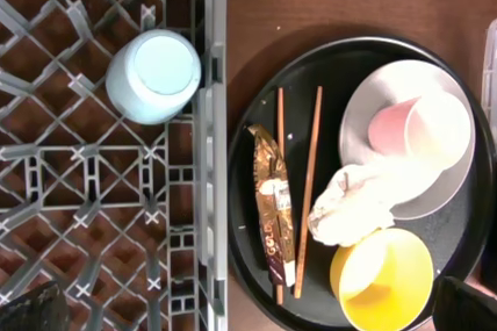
the pink cup at pixel (419, 130) grip opening	2.5 inches.
farther one between the plate at pixel (407, 79) and the pink cup at pixel (419, 130)	The plate.
the pink cup at pixel (419, 130) length estimate	3.7 inches.
3D dist the plate at pixel (407, 79) to the pink cup at pixel (419, 130)	4.0 inches.
